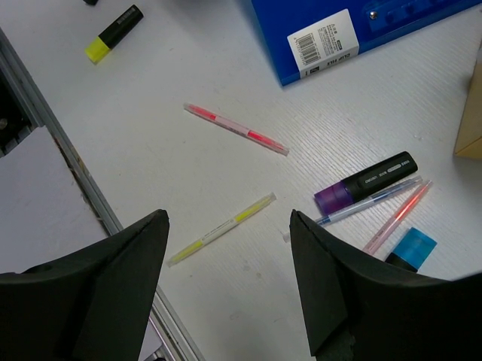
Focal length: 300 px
[request] Would a 10in advance of the TCP along its approach vector fall short of the yellow pen @ (265, 201)?
a: Yes
b: No
[reply] b
[request] I need to know whether the pink pen @ (220, 120) is less than 3.9in from the hand's fingertips.
a: Yes
b: No
[reply] b
[request] Please say whether the yellow pen @ (265, 201) lies to the right of the robot's hand.
a: No
b: Yes
[reply] b
[request] From the wrist camera, does the purple marker @ (352, 189) show up left or right of the gripper?
a: right
b: left
[reply] a
[request] Question for the scene: gripper goes 1.9in ahead in its facing direction — is the purple marker @ (352, 189) still beyond it?
a: Yes
b: No
[reply] a
